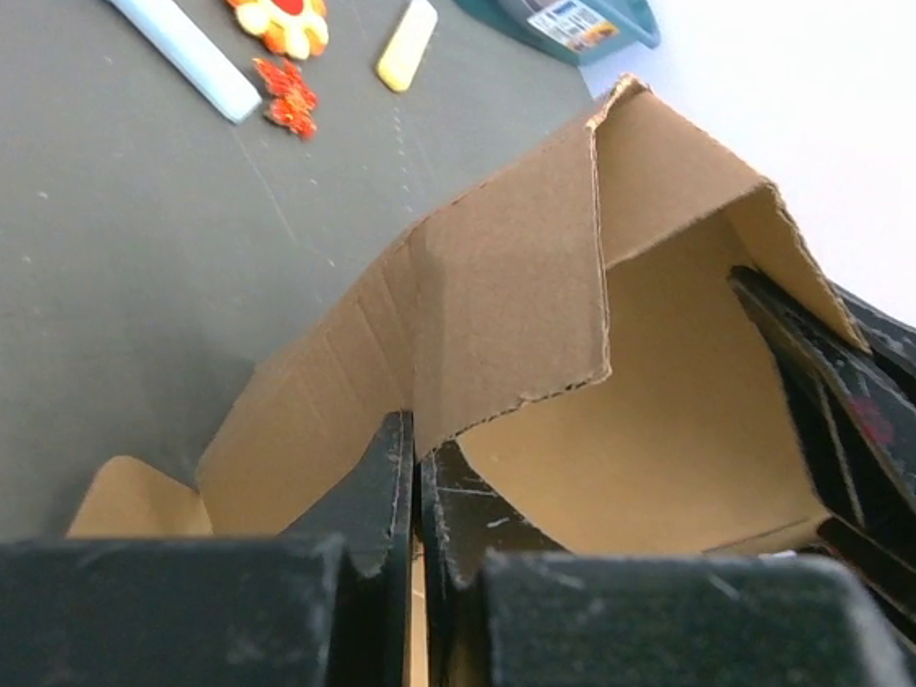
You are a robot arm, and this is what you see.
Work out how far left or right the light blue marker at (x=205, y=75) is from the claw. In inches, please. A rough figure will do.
Left: 4in.

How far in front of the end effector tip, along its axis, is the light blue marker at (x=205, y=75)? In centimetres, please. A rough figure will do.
Approx. 20cm.

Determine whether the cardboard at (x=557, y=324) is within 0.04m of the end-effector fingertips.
No.

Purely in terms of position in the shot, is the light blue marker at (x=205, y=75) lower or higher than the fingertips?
Higher.

